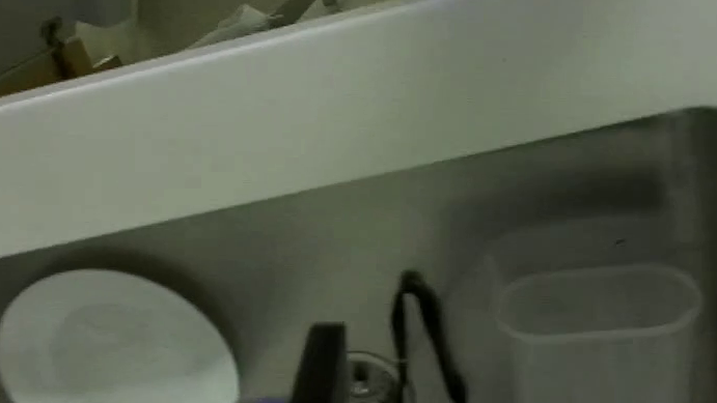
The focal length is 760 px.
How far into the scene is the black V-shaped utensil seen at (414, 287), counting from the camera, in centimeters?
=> 69.8
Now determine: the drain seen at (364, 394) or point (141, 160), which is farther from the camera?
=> drain seen at (364, 394)
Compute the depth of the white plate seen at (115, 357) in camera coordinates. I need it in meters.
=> 0.748
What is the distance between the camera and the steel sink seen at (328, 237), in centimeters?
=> 68.5
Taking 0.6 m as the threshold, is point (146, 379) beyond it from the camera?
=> Yep
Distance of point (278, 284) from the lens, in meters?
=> 0.706
